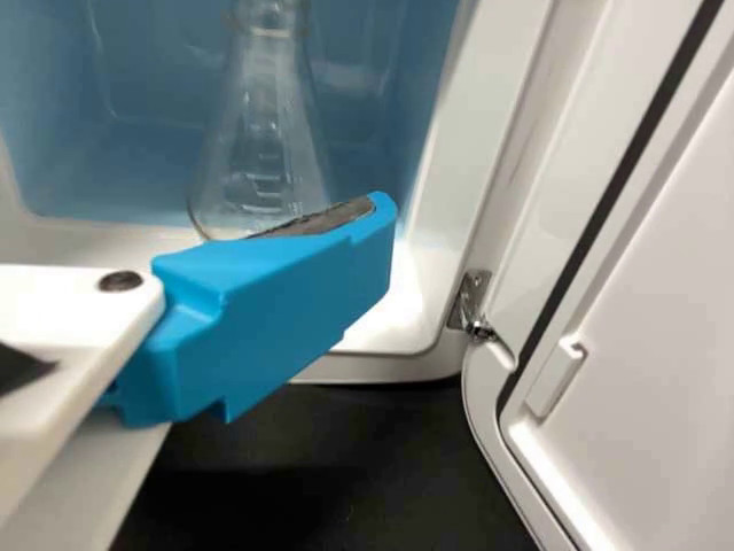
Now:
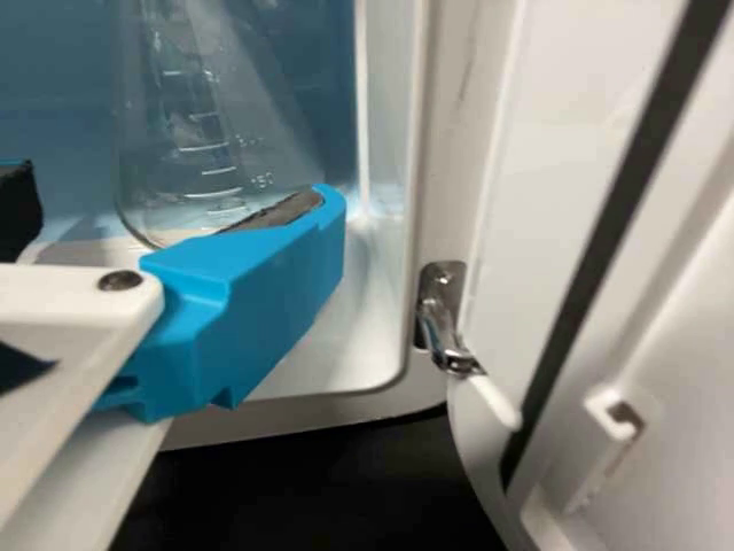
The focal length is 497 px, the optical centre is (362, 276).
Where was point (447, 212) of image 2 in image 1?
[490, 239]
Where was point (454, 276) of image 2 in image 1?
[484, 281]
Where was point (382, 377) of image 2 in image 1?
[418, 346]
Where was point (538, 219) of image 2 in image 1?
[546, 244]
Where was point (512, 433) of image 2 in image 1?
[509, 374]
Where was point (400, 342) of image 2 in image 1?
[439, 321]
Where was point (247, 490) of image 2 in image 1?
[314, 413]
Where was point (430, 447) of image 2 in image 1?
[441, 405]
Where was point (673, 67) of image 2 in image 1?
[615, 182]
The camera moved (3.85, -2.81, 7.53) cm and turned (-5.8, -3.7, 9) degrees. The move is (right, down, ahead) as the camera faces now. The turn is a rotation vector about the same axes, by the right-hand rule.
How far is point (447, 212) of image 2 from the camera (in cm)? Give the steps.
In image 1: (490, 239)
Lens distortion: small
With the camera's turn undone = (490, 239) rotated by (5.8, 3.7, -9) degrees = (515, 164)
Shift in x = 515 - 447 = 68 px
Pixels from centre = 515 - 362 = 153 px
Depth = (focal length · move right - pixels from centre · move ahead) / shift = (497 · 3.85 - 153 · 7.53) / 68 = (1913.45 - 1152.09) / 68 = 761.36 / 68 = 11.2 cm
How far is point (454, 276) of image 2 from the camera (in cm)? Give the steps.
In image 1: (484, 281)
Lens distortion: small
With the camera's turn undone = (484, 281) rotated by (5.8, 3.7, -9) degrees = (515, 208)
Shift in y = 208 - 276 = -68 px
Pixels from centre = 208 - 276 = -68 px
Depth = (focal length · move down - pixels from centre · move ahead) / shift = (497 · (-2.81) - (-68) · 7.53) / (-68) = (-1396.57 - (-512.04)) / (-68) = -884.53 / (-68) = 13.0 cm
